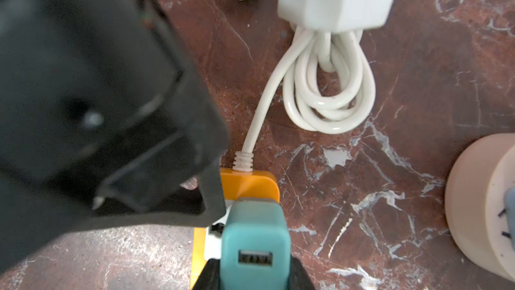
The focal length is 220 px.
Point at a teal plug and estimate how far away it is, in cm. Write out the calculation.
Pixel: (255, 265)
Edge pixels: (219, 266), (289, 268)
Span in the image = √((289 - 219)² + (268 - 266)²) = 70 px
True span ≈ 2.6 cm
Depth = focal length · true span / span in the image = 220 · 2.6 / 70 = 8.2 cm
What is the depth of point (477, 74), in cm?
17.5
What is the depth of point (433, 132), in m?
0.17
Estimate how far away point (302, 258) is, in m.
0.16
